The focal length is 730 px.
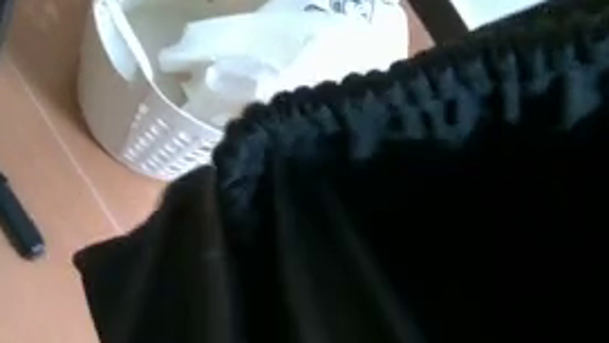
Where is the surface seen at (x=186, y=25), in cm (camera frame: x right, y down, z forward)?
(-21.2, -25.3, 128.6)

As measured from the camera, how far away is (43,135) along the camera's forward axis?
1.214m

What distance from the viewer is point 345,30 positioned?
1.097 m

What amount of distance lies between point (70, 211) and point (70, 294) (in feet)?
0.472

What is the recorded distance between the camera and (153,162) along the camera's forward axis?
117.2 centimetres

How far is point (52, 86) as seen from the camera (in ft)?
4.117

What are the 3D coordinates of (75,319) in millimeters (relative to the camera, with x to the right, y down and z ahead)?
(-370, 238, 1122)

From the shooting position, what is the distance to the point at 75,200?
1.201m

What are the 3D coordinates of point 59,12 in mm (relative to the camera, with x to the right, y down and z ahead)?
(-454, -293, 1313)

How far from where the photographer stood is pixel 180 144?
1.070 metres

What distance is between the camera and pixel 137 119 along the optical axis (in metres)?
1.057

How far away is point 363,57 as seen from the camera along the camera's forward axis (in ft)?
3.544

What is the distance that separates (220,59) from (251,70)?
73 mm

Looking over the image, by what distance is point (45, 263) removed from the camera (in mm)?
1137
